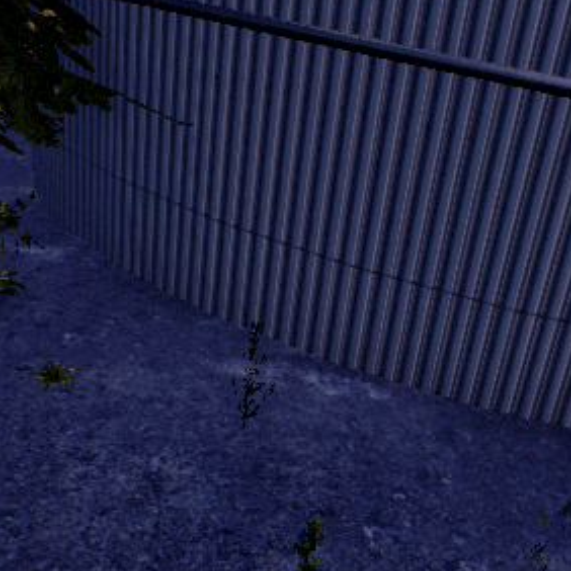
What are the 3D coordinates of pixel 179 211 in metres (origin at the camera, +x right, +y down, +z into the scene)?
(-0.98, -0.73, 6.82)

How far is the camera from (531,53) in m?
4.57

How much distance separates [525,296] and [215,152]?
3.13 metres

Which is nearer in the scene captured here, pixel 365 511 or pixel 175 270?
pixel 365 511

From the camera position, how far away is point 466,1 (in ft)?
15.4

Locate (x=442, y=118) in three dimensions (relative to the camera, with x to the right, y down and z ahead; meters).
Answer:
(1.26, -1.32, 5.01)

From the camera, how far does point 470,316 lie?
536 cm

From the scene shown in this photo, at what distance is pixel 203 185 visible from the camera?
6493 millimetres

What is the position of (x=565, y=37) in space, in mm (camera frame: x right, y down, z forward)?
(2044, -1808, 4433)

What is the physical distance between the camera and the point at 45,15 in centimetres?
708

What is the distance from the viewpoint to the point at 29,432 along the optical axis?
4.79 m

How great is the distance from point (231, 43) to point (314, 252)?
6.33ft

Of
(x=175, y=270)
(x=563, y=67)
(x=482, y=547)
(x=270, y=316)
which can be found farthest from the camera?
(x=175, y=270)

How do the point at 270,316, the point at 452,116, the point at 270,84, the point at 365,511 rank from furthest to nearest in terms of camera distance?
the point at 270,316 → the point at 270,84 → the point at 452,116 → the point at 365,511

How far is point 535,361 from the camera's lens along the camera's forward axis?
5.26 m

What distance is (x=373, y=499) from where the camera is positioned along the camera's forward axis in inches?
171

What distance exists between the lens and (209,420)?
200 inches

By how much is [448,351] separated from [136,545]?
2.94 m

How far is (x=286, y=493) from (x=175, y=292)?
10.7 feet

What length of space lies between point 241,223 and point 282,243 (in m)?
0.47

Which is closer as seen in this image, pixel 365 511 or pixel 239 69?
pixel 365 511

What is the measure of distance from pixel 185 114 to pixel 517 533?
4716mm

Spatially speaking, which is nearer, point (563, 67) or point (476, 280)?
point (563, 67)
